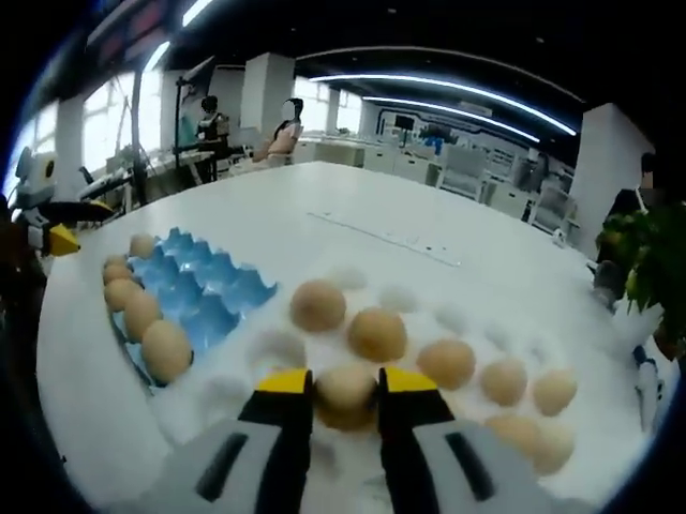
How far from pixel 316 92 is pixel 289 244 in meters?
6.174

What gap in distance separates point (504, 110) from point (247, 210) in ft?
20.854

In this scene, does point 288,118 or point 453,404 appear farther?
point 288,118

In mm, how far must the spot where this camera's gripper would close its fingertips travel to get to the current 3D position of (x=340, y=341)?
26

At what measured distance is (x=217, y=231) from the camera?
0.330 m

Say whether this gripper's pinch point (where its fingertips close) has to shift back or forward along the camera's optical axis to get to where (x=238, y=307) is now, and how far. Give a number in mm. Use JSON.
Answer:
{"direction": "forward", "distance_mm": 46}

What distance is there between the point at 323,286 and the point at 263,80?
4384 mm

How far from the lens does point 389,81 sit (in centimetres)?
428.5

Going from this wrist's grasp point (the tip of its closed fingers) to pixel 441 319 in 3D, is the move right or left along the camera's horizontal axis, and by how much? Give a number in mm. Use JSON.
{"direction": "right", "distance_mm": 69}

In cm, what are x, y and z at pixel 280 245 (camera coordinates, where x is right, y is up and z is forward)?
(-9.3, 2.7, 31.0)

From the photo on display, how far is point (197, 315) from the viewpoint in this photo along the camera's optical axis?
0.157m

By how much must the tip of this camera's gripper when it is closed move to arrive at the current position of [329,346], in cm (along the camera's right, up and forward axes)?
(-2.2, 0.1, 1.5)

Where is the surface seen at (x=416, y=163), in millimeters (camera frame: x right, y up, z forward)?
(762, 1102, 2182)

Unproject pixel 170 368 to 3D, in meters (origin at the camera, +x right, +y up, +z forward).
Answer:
(-0.109, -0.065, 0.098)

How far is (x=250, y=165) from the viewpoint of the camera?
189.0 cm

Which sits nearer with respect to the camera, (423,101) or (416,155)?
(416,155)

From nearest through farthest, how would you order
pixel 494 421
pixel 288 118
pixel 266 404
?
pixel 266 404
pixel 494 421
pixel 288 118

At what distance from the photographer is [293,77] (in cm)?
319.2

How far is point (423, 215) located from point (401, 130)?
5446 millimetres

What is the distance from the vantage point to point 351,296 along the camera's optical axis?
19.1 centimetres

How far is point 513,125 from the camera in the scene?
3723mm

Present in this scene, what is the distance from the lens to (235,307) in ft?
0.567

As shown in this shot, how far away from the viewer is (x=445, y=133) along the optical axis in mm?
4143

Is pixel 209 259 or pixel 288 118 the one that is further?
pixel 288 118

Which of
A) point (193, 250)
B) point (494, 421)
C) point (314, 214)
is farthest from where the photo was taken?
point (314, 214)

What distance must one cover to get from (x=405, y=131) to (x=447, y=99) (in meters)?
1.726

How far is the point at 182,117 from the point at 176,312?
181.0cm
